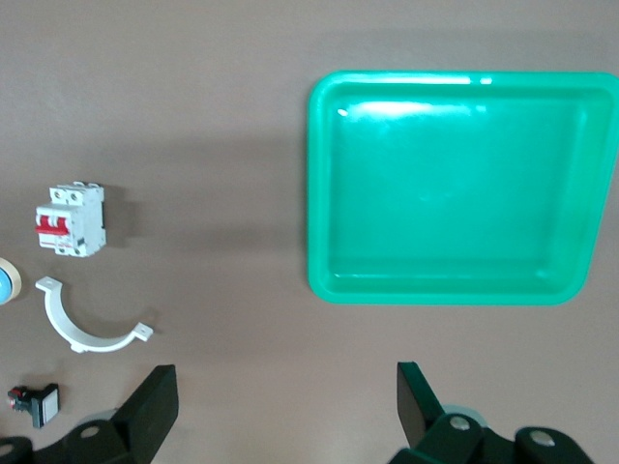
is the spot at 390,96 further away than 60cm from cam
Nope

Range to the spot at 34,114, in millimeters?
The spot at 34,114 lies at roughly 421mm from the camera.

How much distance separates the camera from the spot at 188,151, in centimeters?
Seen from the camera, the spot at 188,151 lies at a depth of 43.2cm.

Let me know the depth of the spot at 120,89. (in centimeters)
Relative to the camera, the spot at 120,89 sits at a depth of 41.2cm.

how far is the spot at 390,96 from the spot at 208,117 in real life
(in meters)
In the real scene, the spot at 208,117 and the spot at 390,96 are separated by 0.204m, point to point.

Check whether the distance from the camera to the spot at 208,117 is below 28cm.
Nope

